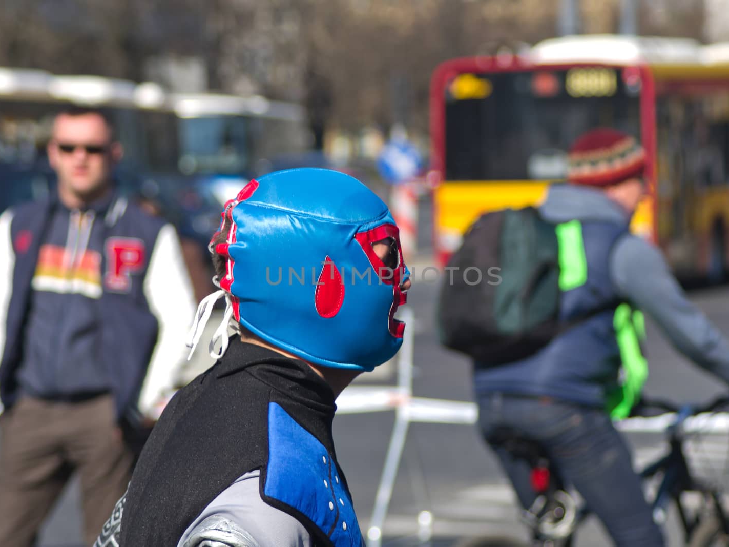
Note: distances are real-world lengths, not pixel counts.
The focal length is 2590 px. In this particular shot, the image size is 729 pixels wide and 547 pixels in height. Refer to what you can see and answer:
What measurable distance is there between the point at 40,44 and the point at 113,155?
180ft

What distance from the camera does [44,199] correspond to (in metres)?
8.19

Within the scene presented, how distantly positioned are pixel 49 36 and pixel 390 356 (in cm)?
5990

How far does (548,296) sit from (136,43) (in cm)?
6223

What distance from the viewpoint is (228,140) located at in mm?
60367

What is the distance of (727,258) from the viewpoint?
35685 millimetres

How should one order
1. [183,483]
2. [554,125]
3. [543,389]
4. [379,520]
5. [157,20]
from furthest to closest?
[157,20]
[554,125]
[379,520]
[543,389]
[183,483]

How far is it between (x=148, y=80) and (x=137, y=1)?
3236 mm

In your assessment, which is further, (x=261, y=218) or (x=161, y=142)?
(x=161, y=142)

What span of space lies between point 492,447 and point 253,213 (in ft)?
14.9

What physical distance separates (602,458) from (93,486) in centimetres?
155

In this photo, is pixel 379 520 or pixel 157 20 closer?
pixel 379 520

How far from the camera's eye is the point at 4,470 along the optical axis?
7.78m

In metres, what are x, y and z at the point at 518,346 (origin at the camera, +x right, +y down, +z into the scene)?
(0.44, 0.21, 7.46)

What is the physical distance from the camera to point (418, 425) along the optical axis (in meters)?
17.0

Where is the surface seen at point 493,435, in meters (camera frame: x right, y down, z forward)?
(0.39, 0.49, 7.80)

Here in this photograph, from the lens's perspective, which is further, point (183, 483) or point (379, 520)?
point (379, 520)

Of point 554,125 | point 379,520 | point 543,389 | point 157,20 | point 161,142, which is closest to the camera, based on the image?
point 543,389

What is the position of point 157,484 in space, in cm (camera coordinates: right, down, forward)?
(-28, 28, 347)

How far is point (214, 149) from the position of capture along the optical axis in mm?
60557

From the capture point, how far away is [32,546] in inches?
306

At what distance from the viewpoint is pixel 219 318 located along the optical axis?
29403 millimetres

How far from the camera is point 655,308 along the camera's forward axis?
7.41 metres
